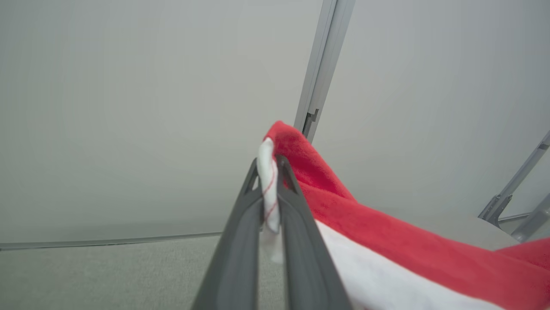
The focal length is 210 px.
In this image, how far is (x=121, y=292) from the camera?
23.0cm

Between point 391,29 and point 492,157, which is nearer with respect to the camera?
point 391,29

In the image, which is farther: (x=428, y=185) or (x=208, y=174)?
(x=428, y=185)

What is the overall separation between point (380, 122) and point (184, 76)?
50.7 cm

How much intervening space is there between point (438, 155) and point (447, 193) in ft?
0.788

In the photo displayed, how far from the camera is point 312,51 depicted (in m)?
0.453

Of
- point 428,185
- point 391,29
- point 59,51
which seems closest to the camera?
point 59,51

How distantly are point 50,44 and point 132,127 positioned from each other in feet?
0.639

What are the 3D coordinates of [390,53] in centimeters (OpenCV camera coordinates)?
(27.6, -22.6, 49.2)

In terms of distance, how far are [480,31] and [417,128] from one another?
283 millimetres

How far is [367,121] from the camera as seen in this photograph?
570 millimetres

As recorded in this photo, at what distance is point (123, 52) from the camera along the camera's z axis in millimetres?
381

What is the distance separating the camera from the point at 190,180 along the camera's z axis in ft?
1.772

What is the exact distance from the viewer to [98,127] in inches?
17.09

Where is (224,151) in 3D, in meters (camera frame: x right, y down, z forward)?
(-0.123, 0.007, 0.522)

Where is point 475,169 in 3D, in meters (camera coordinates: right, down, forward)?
(0.764, 0.080, 0.771)

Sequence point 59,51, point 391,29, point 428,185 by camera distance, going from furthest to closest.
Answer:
point 428,185 > point 391,29 > point 59,51

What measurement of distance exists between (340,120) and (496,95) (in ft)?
1.727

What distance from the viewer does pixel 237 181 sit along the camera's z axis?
57.2 centimetres

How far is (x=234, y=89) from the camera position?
0.457 m

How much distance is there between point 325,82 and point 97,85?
47.5cm

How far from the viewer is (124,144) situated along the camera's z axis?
18.23 inches

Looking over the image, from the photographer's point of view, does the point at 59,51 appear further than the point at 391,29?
No
